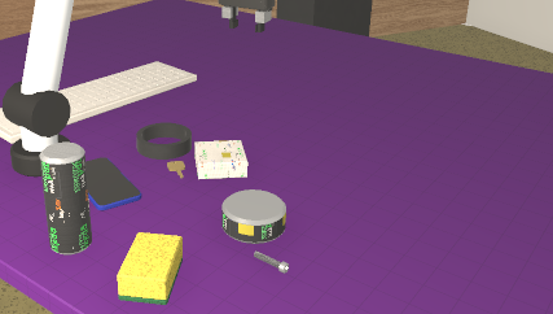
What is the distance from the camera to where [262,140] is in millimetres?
1110

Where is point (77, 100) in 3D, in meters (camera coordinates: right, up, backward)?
(-0.380, 0.106, -1.193)

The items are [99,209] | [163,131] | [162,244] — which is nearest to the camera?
[162,244]

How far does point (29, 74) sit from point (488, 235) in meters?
0.683

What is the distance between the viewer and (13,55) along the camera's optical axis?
4.816 feet

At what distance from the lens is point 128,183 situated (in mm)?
943

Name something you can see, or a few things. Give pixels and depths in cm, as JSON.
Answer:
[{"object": "sponge", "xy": [150, 269], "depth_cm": 72.4}, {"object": "phone", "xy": [109, 184], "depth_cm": 93.7}, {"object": "box", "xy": [220, 160], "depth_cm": 98.1}, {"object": "can", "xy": [66, 197], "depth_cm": 75.6}]

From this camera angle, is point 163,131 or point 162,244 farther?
point 163,131

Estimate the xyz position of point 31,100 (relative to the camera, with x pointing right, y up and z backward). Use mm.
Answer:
(-360, 82, -916)

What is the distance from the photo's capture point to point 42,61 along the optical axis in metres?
0.917

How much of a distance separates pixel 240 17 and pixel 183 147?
880 millimetres

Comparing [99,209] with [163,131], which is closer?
[99,209]

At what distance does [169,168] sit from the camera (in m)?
1.001

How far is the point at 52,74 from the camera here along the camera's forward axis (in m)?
0.930

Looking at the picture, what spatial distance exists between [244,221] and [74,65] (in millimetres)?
780

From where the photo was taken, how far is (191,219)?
2.890ft

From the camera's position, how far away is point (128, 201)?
0.907 metres

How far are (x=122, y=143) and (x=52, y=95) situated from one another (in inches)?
7.05
